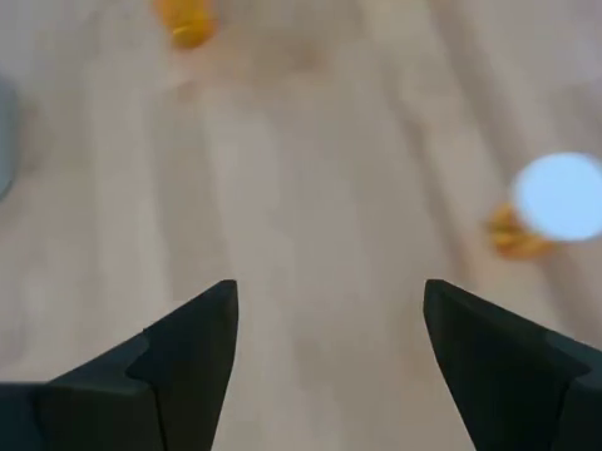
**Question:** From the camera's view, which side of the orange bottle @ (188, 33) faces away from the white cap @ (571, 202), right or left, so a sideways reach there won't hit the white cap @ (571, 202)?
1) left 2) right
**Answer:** 1)

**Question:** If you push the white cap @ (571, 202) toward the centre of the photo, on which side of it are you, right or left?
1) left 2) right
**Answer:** 2)

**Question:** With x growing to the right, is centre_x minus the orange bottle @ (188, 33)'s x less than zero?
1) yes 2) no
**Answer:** 2)

